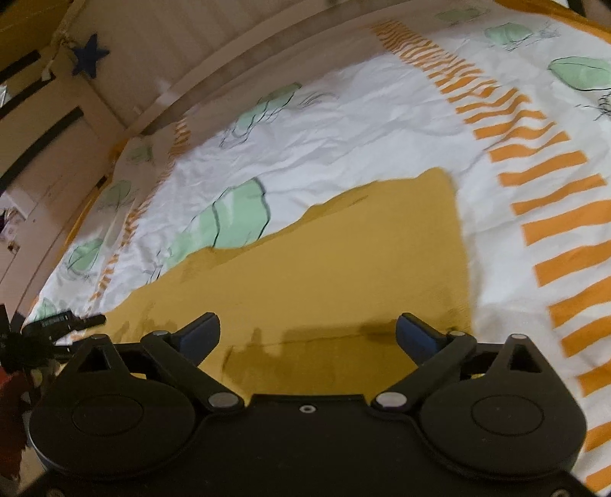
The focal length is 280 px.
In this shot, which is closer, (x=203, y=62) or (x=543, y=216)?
(x=543, y=216)

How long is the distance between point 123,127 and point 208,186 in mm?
1028

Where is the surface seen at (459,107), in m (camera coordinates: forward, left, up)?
(0.268, -0.174, 0.167)

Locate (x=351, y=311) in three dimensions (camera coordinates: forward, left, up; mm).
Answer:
(186, -28, -40)

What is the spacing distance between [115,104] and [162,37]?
17.37 inches

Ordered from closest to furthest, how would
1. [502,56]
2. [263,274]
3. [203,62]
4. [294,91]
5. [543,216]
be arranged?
[543,216] → [263,274] → [502,56] → [294,91] → [203,62]

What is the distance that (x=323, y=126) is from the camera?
40.4 cm

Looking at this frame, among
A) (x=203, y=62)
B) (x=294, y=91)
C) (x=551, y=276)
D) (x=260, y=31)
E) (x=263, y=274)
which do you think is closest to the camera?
(x=551, y=276)

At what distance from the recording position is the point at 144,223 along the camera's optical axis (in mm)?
615

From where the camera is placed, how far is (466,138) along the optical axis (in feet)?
0.769

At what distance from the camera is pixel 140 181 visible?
32.16 inches

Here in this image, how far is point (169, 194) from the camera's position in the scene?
63.8 cm

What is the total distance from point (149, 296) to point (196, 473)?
405 mm

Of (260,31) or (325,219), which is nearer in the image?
(325,219)

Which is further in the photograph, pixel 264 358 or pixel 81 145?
pixel 81 145

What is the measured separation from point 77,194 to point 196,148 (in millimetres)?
613

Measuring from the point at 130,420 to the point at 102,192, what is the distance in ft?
3.557

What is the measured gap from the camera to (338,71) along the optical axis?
0.583 meters

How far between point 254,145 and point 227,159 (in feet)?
0.248

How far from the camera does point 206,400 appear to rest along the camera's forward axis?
0.183 ft

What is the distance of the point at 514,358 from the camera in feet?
0.234

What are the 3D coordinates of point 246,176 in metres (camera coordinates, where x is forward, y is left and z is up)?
(0.448, 0.103, 0.124)

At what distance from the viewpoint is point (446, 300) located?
157 mm
